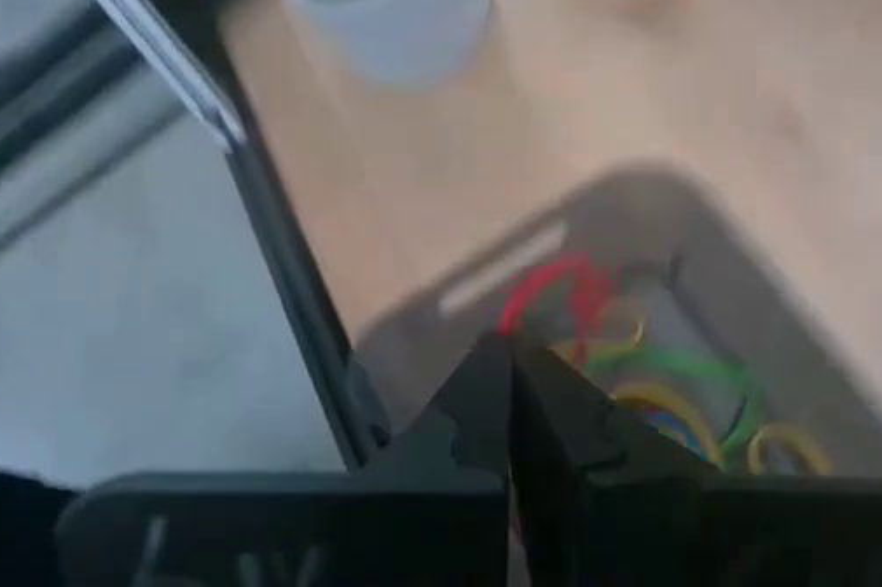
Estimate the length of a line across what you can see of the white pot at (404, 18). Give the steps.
Real size ~ 9.2 cm
Edge pixels: (311, 22), (484, 22)
Size in the image = 484 - 311 = 173 px
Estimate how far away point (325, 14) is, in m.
0.269
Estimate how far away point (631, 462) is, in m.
0.061
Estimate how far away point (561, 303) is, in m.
0.263
